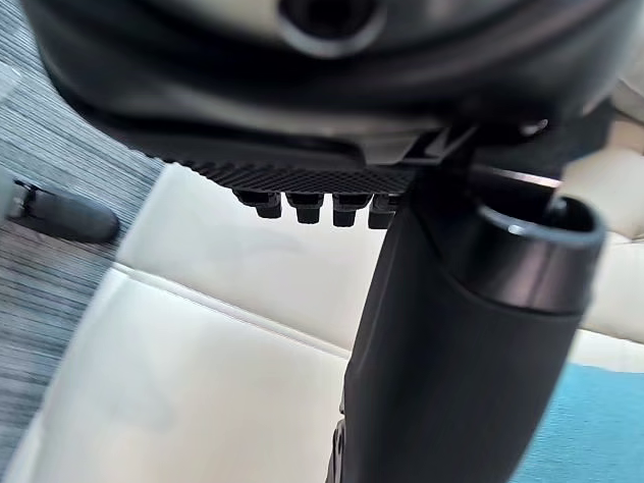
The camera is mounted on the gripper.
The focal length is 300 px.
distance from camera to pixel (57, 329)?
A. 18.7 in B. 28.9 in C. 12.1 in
A. 18.7 in
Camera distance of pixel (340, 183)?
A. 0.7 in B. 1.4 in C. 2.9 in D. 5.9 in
C. 2.9 in
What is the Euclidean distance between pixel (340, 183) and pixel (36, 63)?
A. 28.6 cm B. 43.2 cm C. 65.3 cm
C. 65.3 cm
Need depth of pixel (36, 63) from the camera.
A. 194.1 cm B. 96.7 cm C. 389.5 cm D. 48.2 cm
D. 48.2 cm
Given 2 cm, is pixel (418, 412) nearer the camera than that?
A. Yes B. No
B. No
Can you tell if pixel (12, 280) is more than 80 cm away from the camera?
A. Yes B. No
B. No
